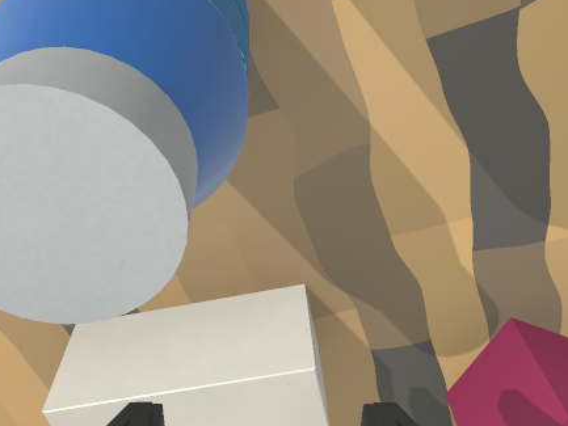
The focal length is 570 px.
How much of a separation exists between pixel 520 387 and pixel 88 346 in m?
0.14

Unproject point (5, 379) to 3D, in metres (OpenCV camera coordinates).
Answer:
(-0.107, 0.064, 0.214)

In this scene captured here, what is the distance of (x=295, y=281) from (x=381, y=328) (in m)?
0.04

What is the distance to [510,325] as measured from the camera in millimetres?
207

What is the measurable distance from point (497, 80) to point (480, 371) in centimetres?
11.0

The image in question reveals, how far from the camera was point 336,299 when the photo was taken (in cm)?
20.1

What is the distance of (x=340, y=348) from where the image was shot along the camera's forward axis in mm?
213

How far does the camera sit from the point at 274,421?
0.17 metres

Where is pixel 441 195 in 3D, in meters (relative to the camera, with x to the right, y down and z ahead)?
(0.049, -0.005, 0.180)

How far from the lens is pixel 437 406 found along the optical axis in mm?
232

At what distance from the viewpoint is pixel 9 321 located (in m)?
0.20

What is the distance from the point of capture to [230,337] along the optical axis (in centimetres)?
18.0

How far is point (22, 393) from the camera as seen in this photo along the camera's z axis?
21.8 centimetres
